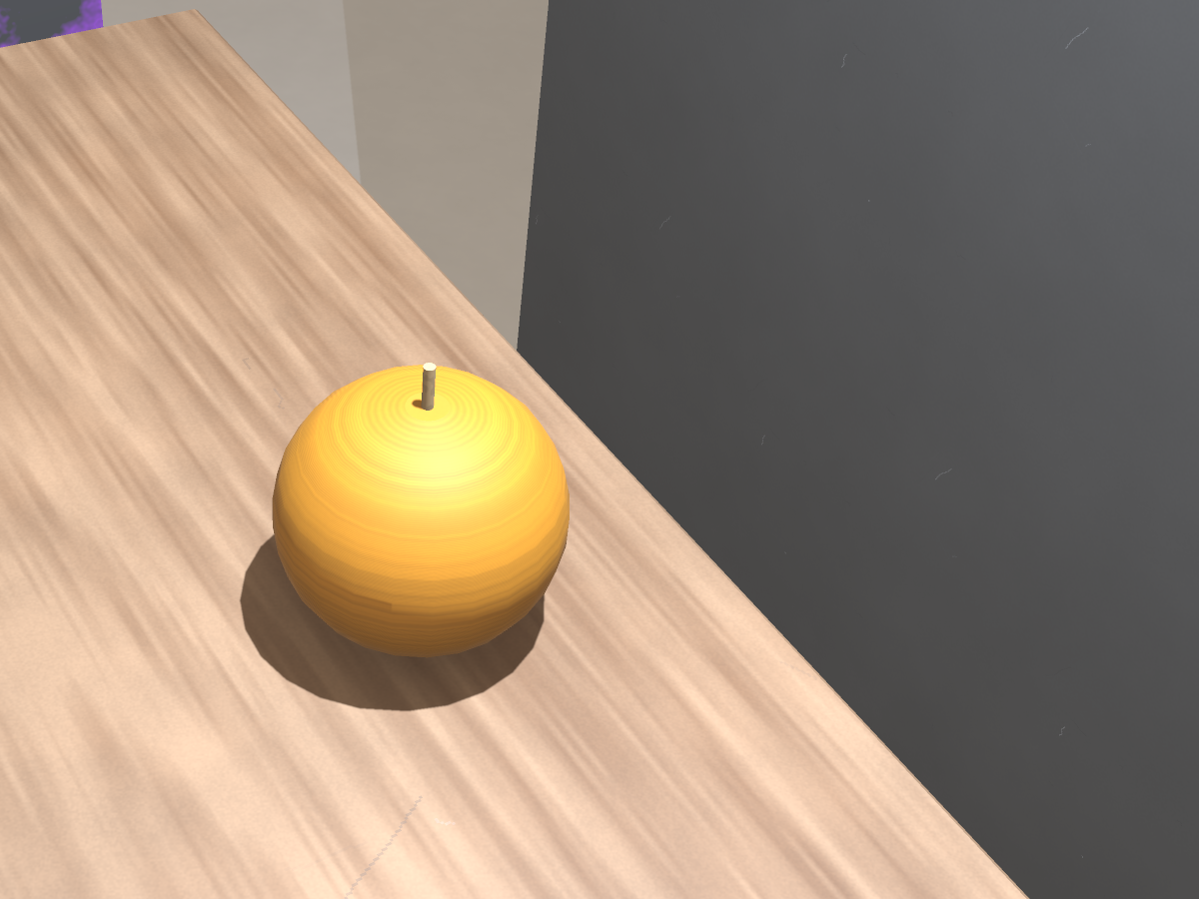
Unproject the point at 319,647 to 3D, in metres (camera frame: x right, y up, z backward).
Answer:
(-0.059, -0.042, -0.385)

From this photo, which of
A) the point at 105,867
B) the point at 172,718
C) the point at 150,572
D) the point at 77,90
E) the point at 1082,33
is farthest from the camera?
the point at 77,90

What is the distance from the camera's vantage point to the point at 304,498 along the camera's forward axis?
0.357m

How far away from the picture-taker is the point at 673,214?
0.654 meters

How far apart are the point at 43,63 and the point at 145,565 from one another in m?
0.219

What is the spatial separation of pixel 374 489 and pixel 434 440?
15 millimetres

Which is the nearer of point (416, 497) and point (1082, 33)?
point (416, 497)

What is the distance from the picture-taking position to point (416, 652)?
0.368 meters

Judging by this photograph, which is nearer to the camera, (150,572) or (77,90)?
(150,572)

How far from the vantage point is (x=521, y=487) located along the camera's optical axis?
14.10 inches

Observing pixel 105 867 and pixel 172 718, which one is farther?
pixel 172 718

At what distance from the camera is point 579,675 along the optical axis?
387 millimetres

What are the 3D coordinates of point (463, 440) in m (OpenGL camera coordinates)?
(-0.027, 0.002, -0.356)

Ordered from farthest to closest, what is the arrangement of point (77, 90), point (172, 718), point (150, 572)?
point (77, 90) > point (150, 572) > point (172, 718)

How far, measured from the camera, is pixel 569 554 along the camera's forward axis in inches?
16.30

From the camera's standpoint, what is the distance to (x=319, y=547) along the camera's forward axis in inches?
13.97

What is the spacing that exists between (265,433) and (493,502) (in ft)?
0.333

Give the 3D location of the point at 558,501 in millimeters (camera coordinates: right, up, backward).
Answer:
(-8, -11, -368)

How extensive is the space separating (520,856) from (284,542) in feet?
0.256

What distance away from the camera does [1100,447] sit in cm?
50.8

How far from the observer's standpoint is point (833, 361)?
0.601 meters

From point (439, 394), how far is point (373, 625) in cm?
4.8
